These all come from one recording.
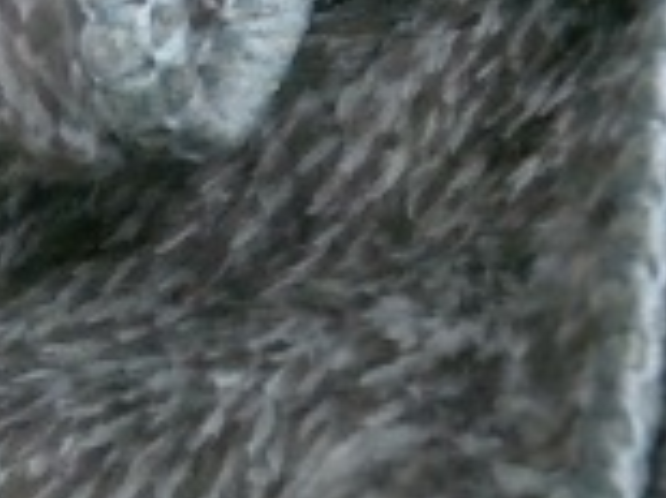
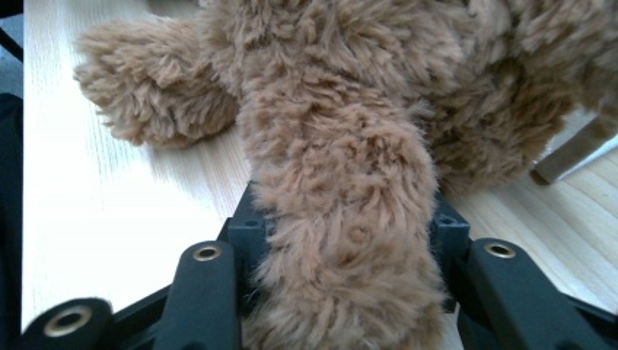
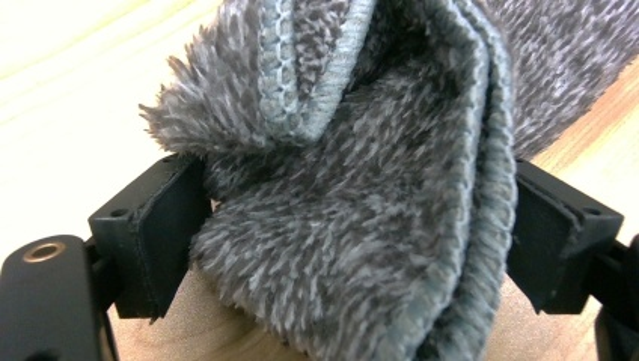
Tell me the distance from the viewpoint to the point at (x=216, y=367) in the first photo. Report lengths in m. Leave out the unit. 0.073
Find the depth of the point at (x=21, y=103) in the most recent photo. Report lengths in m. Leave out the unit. 0.116
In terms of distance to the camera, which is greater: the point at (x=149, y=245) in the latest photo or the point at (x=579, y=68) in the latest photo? point at (x=579, y=68) in the latest photo
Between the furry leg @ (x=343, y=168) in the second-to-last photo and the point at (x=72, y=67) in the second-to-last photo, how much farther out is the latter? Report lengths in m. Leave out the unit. 0.126
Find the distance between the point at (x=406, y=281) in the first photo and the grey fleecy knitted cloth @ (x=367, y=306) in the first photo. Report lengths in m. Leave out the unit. 0.004
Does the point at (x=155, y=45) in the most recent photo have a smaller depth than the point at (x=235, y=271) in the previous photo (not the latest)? no
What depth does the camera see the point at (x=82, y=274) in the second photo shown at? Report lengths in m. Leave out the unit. 0.129
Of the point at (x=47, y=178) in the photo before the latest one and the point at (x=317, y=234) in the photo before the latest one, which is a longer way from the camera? point at (x=47, y=178) in the photo before the latest one
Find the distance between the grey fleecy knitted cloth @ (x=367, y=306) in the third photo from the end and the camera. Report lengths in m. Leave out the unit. 0.072
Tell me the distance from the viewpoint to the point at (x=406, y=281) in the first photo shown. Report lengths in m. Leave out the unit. 0.072
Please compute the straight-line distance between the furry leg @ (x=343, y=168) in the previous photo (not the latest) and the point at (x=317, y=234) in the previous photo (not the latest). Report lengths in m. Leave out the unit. 0.016
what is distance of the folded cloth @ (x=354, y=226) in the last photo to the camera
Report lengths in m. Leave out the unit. 0.065
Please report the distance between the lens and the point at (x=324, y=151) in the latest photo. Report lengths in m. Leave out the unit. 0.073
